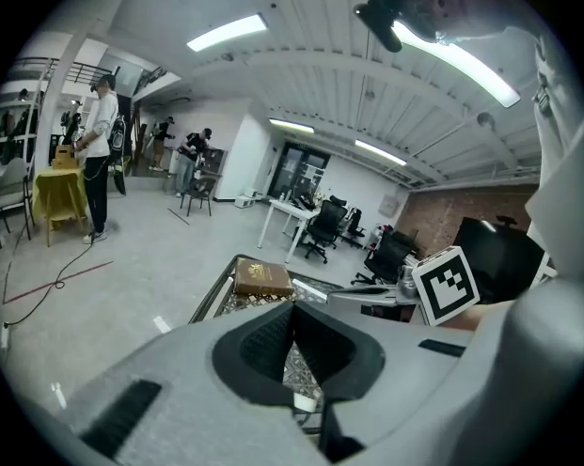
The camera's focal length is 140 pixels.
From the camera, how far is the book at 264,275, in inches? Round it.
About 21 in

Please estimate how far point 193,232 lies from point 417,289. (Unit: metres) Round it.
About 2.26 m

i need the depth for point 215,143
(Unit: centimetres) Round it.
About 303 cm

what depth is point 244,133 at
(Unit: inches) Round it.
About 120 in

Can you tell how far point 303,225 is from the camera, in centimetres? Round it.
About 186 cm

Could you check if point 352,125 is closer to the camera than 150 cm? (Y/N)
N

